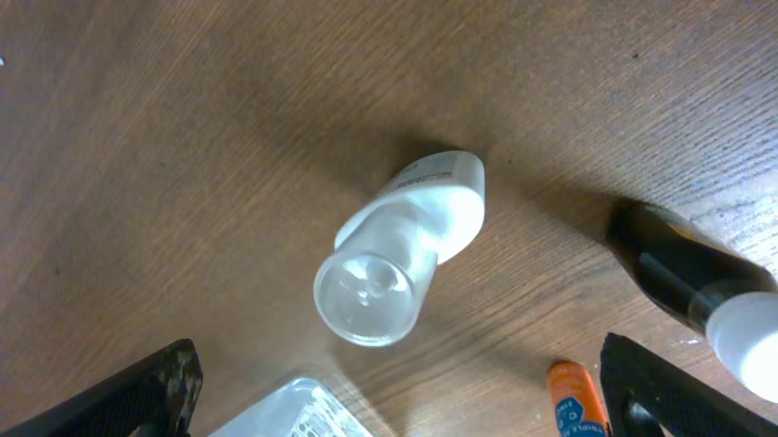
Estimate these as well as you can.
Seen from the camera, does reaching the white cap at pixel column 742, row 329 from its left put the hand between the white bottle at pixel column 417, row 225 and the white cap at pixel column 742, row 329?

Yes.

Measuring how far the white bottle at pixel column 417, row 225 is from the white cap at pixel column 742, row 329, with the tape's end hooked on the white cap at pixel column 742, row 329, which way does the tape run across the photo: left or right?

Left.

If objects were handed over in order from the top of the image to the bottom, which of the white bottle at pixel column 417, row 225 or the white cap at pixel column 742, row 329 would be handed over last?

The white cap.

